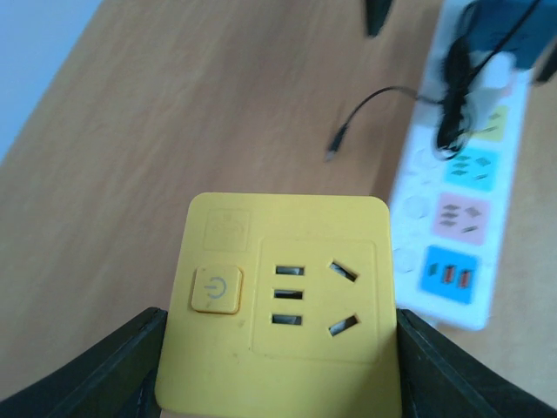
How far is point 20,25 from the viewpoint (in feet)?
1.294

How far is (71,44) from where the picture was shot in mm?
451

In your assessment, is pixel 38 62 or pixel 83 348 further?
pixel 38 62

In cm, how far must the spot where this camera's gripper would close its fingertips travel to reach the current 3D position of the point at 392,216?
18.3

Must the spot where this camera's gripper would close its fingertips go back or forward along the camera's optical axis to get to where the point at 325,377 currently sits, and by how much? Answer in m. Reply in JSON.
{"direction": "back", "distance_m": 0.017}

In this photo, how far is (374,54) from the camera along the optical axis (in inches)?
13.50

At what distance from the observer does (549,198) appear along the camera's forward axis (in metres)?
0.263

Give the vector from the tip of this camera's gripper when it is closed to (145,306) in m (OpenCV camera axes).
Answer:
(-0.116, 0.055, 0.206)

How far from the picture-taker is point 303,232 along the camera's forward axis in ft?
0.306

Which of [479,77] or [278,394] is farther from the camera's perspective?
[479,77]

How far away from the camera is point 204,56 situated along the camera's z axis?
390 millimetres

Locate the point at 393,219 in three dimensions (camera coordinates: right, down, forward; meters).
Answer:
(0.088, 0.009, 0.253)

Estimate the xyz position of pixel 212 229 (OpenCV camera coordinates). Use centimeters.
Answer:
(-1.8, 0.6, 9.5)

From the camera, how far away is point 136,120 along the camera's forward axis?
1.243 ft

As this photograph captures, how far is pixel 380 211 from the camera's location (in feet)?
0.310

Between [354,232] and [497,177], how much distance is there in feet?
0.696

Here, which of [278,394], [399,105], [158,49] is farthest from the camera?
[158,49]

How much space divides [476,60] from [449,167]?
75mm

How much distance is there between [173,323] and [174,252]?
0.238m

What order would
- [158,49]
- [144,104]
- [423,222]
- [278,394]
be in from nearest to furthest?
[278,394], [423,222], [144,104], [158,49]

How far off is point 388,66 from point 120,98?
299mm

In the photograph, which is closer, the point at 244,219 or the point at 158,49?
the point at 244,219

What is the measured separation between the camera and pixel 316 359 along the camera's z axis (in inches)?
3.16

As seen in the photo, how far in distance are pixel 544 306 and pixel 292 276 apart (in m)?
0.245

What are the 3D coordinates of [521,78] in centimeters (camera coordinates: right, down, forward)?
(19.7, -10.2, 27.0)

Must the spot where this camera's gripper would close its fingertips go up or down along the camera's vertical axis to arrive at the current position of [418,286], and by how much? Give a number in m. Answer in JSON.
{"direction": "down", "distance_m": 0.022}

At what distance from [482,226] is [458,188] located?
1.26 inches
